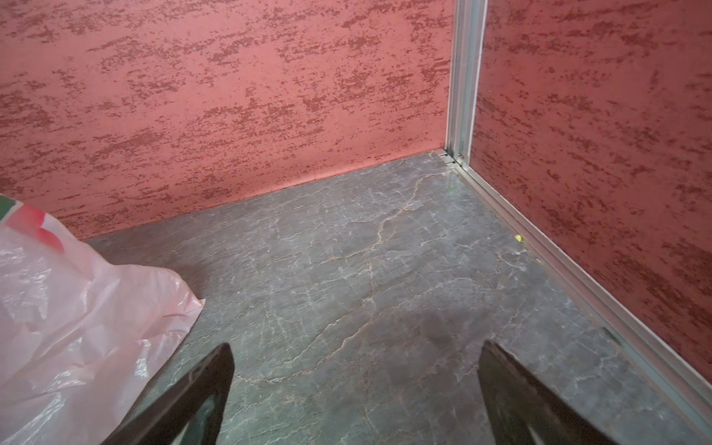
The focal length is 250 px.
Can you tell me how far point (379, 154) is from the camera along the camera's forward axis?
1.568 feet

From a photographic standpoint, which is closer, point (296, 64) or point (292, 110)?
point (296, 64)

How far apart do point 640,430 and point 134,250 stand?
574 mm

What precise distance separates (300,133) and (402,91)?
182 millimetres

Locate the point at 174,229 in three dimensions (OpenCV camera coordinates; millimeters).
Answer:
(-290, 21, 411)

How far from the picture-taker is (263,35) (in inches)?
13.48

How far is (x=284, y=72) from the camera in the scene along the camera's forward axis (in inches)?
14.61

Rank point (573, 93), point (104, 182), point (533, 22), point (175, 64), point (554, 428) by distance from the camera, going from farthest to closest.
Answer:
point (104, 182) > point (175, 64) > point (533, 22) > point (573, 93) > point (554, 428)

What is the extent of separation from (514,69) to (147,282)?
1.566 ft

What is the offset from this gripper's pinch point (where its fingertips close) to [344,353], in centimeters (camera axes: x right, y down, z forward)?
(-0.5, 6.3, 12.6)

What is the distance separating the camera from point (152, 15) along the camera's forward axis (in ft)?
1.022

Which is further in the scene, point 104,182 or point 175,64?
point 104,182

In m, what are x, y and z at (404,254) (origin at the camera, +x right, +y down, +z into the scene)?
(0.061, 0.042, 0.288)

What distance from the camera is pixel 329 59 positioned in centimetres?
37.3

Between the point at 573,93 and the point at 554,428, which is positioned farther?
the point at 573,93

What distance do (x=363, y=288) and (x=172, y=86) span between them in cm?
37.4

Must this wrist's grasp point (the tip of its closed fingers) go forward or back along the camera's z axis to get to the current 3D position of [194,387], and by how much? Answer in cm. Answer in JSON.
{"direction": "back", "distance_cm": 2.1}

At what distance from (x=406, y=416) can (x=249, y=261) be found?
0.790 feet

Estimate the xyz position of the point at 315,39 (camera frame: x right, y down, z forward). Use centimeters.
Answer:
(-5.2, -23.5, 35.5)

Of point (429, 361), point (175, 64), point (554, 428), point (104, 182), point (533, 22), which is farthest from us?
point (104, 182)

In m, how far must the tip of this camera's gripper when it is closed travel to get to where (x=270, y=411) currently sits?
0.153

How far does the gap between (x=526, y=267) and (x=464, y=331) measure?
0.096 metres

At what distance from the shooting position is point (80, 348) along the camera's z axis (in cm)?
19.3

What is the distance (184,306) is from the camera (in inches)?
10.66

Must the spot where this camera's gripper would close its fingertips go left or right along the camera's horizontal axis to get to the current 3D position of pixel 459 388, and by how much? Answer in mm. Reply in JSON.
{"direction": "right", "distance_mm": 81}

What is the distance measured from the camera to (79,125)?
365 mm

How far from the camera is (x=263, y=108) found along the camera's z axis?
393mm
